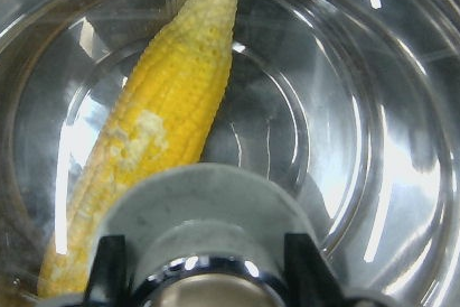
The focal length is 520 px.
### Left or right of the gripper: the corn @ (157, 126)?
Confirmed: left.

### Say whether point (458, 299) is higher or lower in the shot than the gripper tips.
In the shot, point (458, 299) appears lower than the gripper tips.

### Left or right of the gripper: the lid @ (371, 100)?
Confirmed: right.

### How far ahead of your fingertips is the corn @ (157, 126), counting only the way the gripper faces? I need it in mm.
69mm forward.

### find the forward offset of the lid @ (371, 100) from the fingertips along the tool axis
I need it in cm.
That'd be 9.8cm.

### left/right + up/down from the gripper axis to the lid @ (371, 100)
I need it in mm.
Move 87mm right and 37mm up.

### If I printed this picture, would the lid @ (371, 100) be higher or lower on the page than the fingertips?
The lid @ (371, 100) is higher in the picture.

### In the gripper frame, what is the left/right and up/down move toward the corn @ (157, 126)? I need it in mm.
It's 16mm left and 29mm up.

